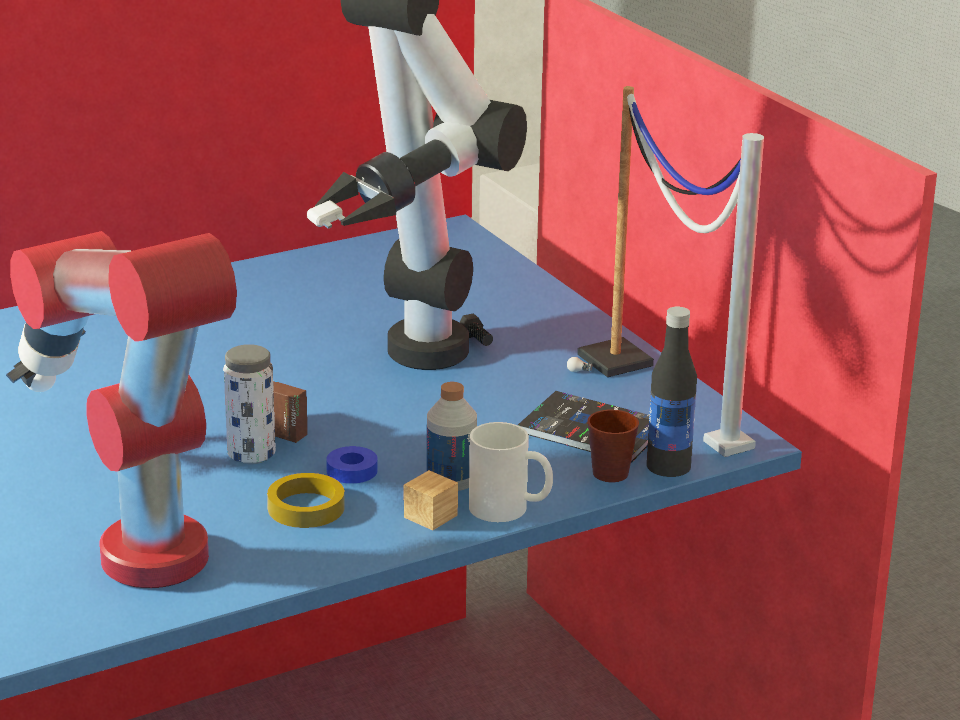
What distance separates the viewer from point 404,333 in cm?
311.2

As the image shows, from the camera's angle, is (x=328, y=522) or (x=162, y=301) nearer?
(x=162, y=301)

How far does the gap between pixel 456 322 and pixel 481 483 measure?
51.3 cm

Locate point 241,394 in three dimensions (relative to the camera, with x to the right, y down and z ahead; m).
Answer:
(-0.315, 0.046, 2.772)

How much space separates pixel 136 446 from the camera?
8.076ft

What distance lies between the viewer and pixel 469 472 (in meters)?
2.709

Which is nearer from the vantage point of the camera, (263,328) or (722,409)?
(722,409)

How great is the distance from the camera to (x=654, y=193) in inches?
132.54

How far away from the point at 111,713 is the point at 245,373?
3.720 ft

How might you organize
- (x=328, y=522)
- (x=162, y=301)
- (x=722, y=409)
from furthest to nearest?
(x=722, y=409)
(x=328, y=522)
(x=162, y=301)

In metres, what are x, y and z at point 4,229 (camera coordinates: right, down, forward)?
(-0.723, -0.199, 3.195)

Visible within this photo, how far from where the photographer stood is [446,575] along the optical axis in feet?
12.875

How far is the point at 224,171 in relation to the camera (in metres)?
3.345

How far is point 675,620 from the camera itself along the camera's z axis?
359.4cm

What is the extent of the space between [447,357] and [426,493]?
448mm

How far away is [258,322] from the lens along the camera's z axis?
126.72 inches

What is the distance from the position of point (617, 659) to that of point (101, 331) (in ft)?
3.893
